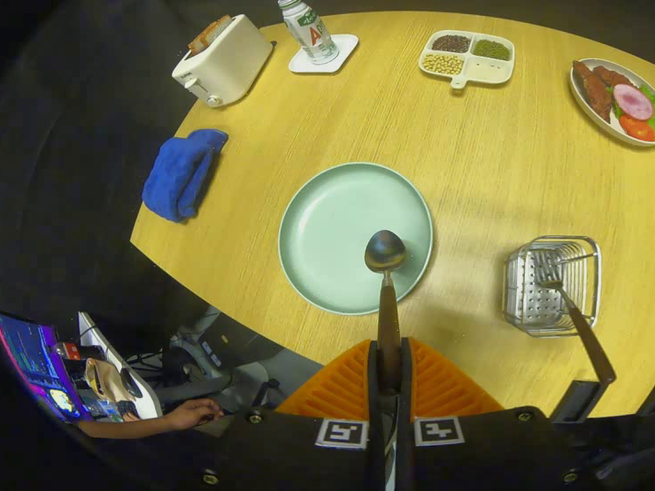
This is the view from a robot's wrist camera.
- farther from camera: the point at x=361, y=36 or the pale green plate at x=319, y=236?
- the point at x=361, y=36
- farther from camera: the point at x=340, y=69 or the round wooden table at x=501, y=157?
- the point at x=340, y=69
- farther from camera: the point at x=476, y=335 or the blue cloth at x=182, y=172?
- the blue cloth at x=182, y=172
- farther from camera: the point at x=252, y=336 or the point at x=181, y=162?
- the point at x=252, y=336
- farther from camera: the point at x=541, y=327 or the point at x=257, y=376?
- the point at x=257, y=376
